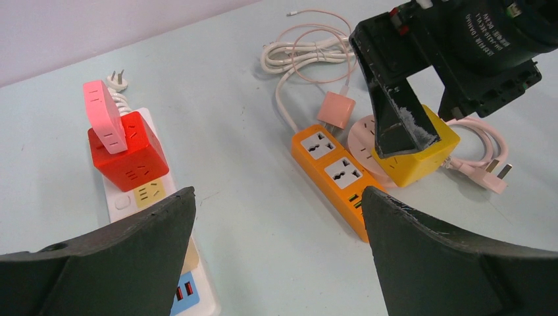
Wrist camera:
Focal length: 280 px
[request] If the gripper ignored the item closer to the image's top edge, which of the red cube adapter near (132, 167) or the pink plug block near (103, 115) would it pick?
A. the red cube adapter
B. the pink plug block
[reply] A.
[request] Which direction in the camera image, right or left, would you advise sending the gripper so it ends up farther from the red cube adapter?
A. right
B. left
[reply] A.
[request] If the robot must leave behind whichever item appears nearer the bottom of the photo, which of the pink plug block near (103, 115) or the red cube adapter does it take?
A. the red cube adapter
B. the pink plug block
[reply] B.
